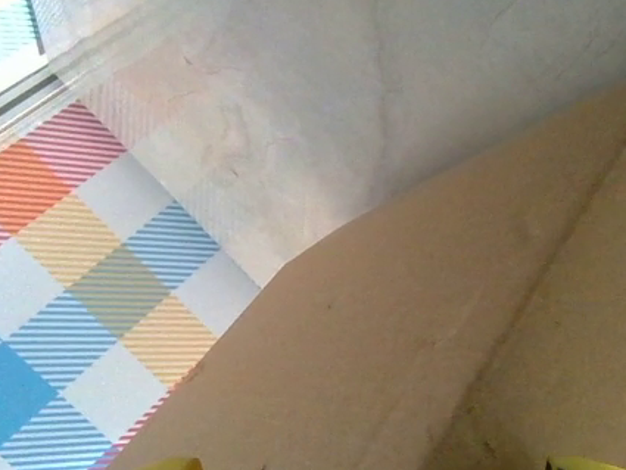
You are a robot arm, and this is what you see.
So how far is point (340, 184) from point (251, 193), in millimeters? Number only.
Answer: 152
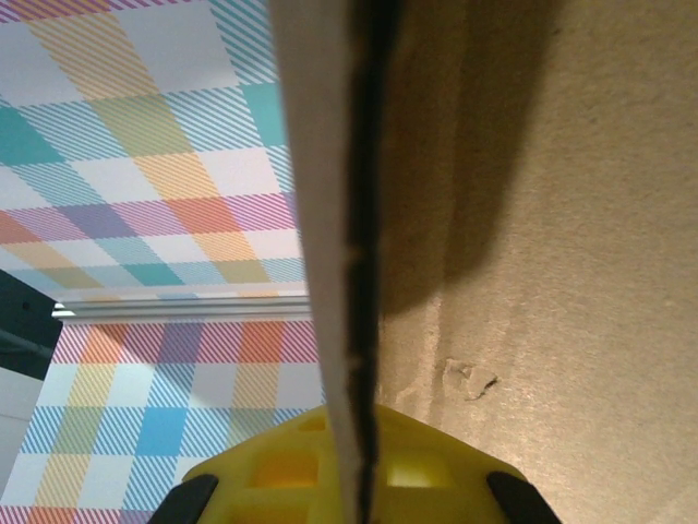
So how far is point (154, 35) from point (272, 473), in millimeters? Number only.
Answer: 436
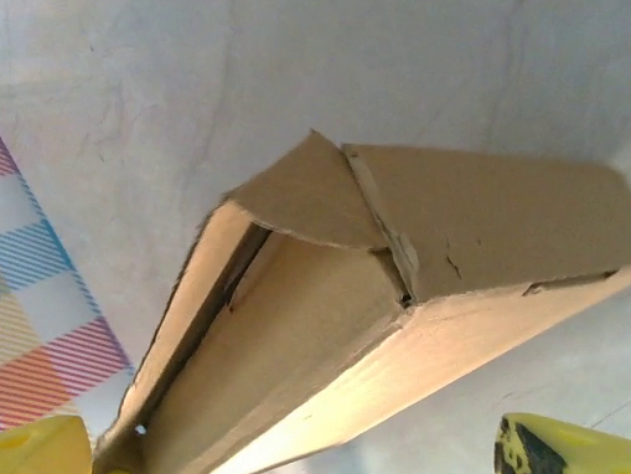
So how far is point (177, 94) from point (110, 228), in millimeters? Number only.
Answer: 229
